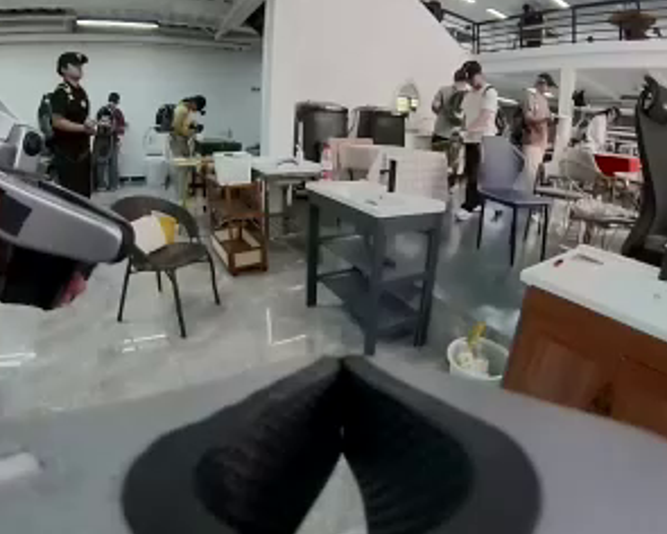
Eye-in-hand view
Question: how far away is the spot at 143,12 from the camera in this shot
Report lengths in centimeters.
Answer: 390.6

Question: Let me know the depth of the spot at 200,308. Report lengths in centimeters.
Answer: 212.5

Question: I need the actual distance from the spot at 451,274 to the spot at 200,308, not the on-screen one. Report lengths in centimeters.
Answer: 156.2

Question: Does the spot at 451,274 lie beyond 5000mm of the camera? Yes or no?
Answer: no

